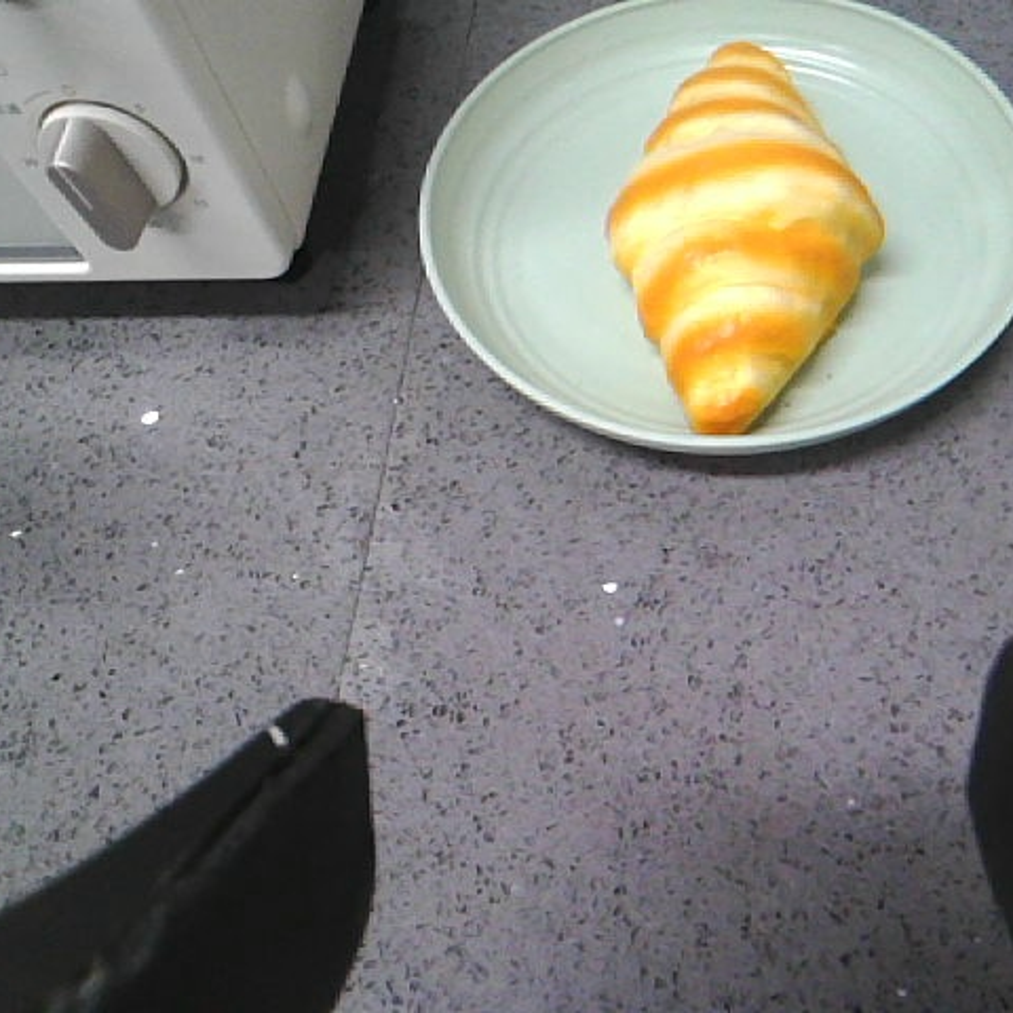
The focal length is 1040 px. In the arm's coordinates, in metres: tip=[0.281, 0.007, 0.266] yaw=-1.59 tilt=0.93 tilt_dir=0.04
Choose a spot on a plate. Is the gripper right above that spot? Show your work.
Plate: pixel (534, 157)
Going straight down, the gripper lands at: (719, 968)
Error right in the image ≈ -0.052 m
Error up in the image ≈ 0.262 m
Image right, in the arm's axes = (cos(yaw), sin(yaw)) = (cos(-1.59), sin(-1.59)) = (-0.019, -1.000)
Image up, in the arm's axes = (-sin(yaw), cos(yaw)) = (1.000, -0.019)
Move = error right * image right + error up * image up = -0.052 * (-0.019, -1.000) + 0.262 * (1.000, -0.019) = (0.263, 0.047) m
Goal = tip + move = (0.281, 0.007) + (0.263, 0.047) = (0.544, 0.054) m
Distance to move = sqrt(0.263^2 + 0.047^2) = 0.267 m
Lined up (within 0.02 m)? 0.267 >= 0.02, so no
